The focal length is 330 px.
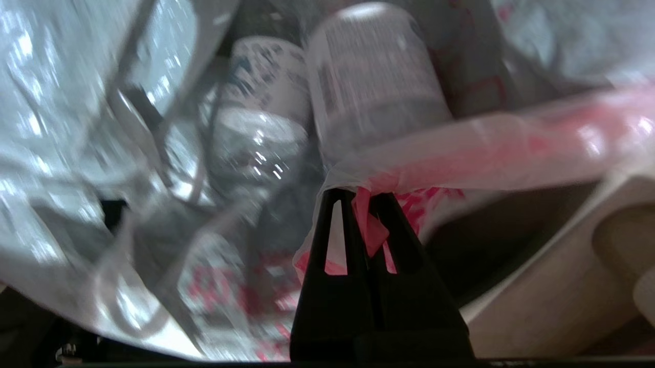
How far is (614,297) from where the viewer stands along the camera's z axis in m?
0.72

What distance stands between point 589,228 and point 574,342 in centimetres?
45.6

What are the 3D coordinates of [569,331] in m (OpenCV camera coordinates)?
(0.604, 0.365, 0.811)

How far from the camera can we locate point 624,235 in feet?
1.71

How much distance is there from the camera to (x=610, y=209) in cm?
54.9

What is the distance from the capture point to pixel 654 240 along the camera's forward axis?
48.5 cm

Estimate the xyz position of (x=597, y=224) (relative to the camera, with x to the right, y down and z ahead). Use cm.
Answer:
(47.3, 6.8, 56.8)

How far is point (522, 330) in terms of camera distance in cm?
80.0

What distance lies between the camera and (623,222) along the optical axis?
0.53 m

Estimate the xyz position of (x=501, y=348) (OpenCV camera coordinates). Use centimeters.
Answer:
(45.8, 43.0, 85.7)

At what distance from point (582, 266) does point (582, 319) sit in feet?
0.73

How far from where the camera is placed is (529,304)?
0.73 meters

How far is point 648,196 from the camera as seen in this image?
20.95 inches

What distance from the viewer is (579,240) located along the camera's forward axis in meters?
0.60
